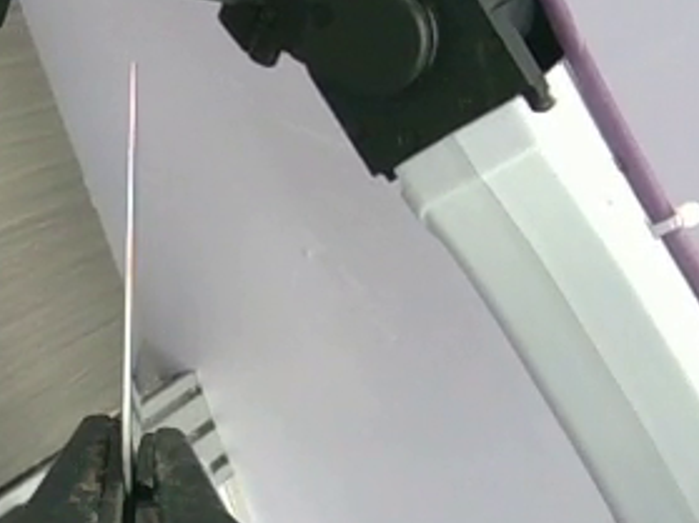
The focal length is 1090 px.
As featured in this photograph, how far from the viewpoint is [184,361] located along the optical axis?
0.842 meters

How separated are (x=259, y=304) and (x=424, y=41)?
502 millimetres

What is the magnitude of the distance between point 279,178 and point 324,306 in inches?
3.82

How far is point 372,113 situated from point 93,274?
473 mm

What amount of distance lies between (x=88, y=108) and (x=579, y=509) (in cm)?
44.7

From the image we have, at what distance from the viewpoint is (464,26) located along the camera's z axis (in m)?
0.325

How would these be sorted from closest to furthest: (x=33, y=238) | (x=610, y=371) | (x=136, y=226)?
(x=610, y=371), (x=33, y=238), (x=136, y=226)

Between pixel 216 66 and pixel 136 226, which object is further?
pixel 136 226

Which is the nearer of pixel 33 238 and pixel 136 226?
pixel 33 238

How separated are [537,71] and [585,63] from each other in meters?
0.040

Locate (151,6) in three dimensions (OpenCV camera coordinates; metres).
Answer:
(-0.140, -0.179, 0.756)

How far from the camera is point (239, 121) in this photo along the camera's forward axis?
76.3cm

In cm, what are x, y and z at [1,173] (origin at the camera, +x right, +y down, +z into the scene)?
(-23.6, -6.0, 71.1)

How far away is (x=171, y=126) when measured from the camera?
78.3 centimetres

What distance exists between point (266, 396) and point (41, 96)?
0.922 feet

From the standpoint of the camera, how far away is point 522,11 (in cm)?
34.5

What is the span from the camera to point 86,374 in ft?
2.419

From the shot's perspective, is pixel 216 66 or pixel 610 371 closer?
pixel 610 371

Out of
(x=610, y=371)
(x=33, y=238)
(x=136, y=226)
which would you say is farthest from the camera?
(x=136, y=226)

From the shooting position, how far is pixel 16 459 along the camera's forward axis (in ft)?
2.163

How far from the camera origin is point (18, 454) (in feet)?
2.167

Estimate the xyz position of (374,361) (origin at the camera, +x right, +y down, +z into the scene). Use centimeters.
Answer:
(1.4, 7.2, 78.4)

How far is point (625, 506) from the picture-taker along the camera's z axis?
36.8 centimetres
